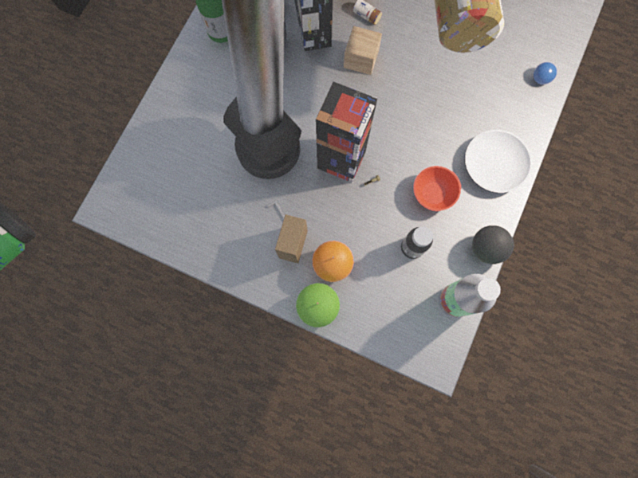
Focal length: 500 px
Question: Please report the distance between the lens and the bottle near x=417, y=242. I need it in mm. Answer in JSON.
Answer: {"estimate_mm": 776}

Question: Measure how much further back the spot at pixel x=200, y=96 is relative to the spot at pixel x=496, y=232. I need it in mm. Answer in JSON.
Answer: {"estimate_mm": 123}

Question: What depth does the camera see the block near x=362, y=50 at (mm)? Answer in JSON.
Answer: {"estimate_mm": 889}

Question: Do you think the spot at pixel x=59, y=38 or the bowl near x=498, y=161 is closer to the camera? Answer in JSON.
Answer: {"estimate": "bowl near x=498, y=161"}

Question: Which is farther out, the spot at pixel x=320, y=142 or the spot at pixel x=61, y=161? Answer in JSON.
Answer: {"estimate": "spot at pixel x=61, y=161"}

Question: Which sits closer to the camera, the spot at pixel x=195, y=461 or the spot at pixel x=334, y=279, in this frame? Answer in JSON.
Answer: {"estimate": "spot at pixel x=334, y=279"}

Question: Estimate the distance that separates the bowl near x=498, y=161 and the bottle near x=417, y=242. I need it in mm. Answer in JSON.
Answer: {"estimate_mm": 255}

